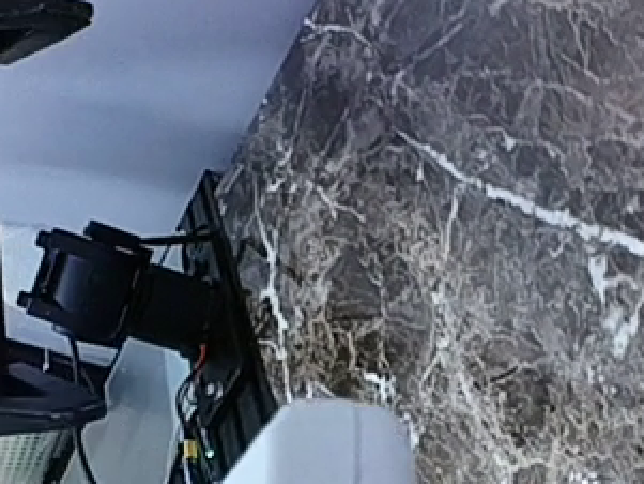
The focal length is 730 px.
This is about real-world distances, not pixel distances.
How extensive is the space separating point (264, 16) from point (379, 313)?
0.39 meters

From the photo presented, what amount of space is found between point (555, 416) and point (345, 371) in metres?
0.16

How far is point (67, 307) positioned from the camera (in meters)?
0.50

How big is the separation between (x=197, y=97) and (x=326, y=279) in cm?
32.2

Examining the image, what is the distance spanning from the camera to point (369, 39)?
0.52 meters

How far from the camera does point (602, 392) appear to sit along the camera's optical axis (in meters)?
0.25

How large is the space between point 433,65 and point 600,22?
13.3cm

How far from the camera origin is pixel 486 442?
290 millimetres

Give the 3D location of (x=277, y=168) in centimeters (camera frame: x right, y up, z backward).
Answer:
(-3.6, 6.0, -59.0)

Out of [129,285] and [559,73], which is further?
[129,285]

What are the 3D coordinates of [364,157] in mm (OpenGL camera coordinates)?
(27, 54, -466)

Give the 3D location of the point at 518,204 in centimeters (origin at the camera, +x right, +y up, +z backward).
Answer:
(8.9, 1.7, -32.4)

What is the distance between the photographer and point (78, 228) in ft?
2.44

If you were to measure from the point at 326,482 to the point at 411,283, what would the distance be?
318mm

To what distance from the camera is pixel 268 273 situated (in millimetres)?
537

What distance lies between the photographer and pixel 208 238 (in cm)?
64.6

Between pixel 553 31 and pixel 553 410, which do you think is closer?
pixel 553 410

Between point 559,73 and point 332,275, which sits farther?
point 332,275

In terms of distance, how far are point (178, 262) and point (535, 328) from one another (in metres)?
0.50

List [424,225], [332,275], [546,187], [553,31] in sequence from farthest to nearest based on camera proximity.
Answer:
[332,275], [424,225], [553,31], [546,187]

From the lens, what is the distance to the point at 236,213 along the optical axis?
637 mm

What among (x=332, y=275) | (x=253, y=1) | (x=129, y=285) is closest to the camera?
(x=332, y=275)

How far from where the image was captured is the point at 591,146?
29.4 cm
